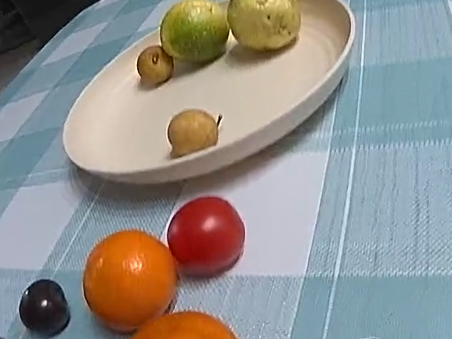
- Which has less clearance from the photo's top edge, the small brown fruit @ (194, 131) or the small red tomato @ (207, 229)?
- the small brown fruit
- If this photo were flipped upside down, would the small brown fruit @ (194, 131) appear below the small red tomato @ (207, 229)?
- yes
